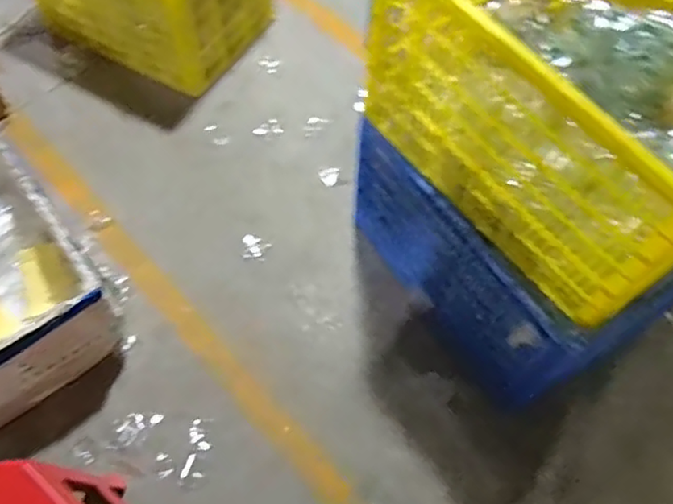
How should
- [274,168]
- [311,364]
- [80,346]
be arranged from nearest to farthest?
[80,346] → [311,364] → [274,168]

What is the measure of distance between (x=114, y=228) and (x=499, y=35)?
104.0cm

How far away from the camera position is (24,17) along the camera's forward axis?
5.993ft

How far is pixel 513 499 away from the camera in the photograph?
127.1cm

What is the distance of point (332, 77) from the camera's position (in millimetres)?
1756

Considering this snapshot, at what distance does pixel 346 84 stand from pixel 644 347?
39.52 inches

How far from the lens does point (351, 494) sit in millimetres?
1248

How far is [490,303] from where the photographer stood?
1228mm

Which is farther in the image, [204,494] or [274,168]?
[274,168]

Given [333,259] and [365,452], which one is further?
[333,259]

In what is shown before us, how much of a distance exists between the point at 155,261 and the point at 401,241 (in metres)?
0.64

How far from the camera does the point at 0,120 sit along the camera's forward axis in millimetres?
1587

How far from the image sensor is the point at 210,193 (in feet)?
5.36

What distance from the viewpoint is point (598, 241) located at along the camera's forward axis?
3.163 ft

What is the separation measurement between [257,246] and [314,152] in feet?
1.07

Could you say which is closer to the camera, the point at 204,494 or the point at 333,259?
the point at 204,494

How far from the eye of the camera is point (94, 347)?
128.7 centimetres

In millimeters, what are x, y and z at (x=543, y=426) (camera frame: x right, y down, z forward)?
(432, 368, 1309)

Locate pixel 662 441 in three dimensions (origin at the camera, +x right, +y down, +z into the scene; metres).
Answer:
(0.704, 0.414, 1.370)

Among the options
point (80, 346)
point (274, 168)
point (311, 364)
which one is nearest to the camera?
point (80, 346)

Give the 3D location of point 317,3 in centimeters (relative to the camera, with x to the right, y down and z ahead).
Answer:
(-6.4, -75.7, 189.4)

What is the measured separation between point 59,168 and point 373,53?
91.9 centimetres

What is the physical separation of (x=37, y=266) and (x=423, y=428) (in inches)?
38.43
